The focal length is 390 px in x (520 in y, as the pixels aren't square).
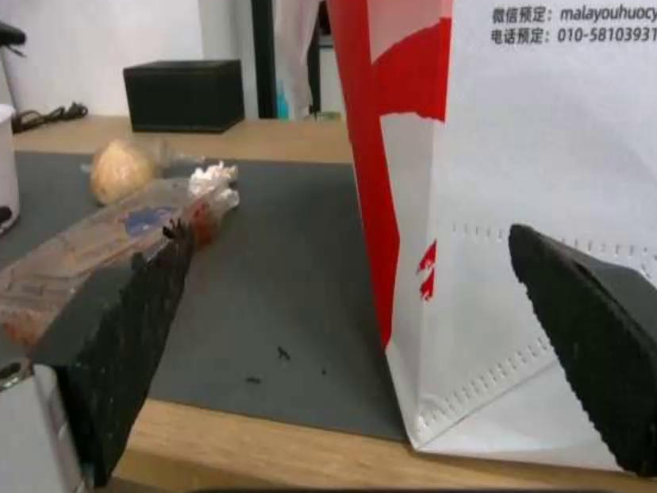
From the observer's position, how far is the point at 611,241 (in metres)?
0.16

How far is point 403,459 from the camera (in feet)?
0.71

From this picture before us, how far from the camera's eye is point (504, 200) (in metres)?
0.17

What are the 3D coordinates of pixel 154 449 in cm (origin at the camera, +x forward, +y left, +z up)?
(23.1, 10.5, -9.2)

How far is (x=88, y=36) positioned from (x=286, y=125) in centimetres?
52.3

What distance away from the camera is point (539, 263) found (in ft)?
0.36

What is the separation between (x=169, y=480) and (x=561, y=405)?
21.7cm

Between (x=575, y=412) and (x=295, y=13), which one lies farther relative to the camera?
(x=295, y=13)

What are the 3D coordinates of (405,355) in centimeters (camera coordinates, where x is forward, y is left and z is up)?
(21.3, -4.2, -4.5)

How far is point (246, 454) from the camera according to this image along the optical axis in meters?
0.23

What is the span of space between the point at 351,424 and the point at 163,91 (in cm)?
68.0

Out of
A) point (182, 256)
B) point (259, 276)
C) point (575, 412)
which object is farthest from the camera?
point (259, 276)

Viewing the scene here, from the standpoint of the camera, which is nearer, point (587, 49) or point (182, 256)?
point (182, 256)

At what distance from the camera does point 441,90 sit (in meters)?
0.17

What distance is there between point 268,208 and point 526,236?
15.05 inches

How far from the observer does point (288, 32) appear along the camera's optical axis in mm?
244

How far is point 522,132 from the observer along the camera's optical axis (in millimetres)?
160

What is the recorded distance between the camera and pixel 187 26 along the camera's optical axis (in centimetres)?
83.6

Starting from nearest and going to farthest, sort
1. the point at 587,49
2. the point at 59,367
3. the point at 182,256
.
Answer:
the point at 59,367 < the point at 182,256 < the point at 587,49

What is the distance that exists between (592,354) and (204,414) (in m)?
0.22

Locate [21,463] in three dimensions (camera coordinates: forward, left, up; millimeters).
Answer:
(60, 48, -26)

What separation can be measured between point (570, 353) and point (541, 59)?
0.10 meters

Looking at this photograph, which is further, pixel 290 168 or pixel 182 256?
pixel 290 168
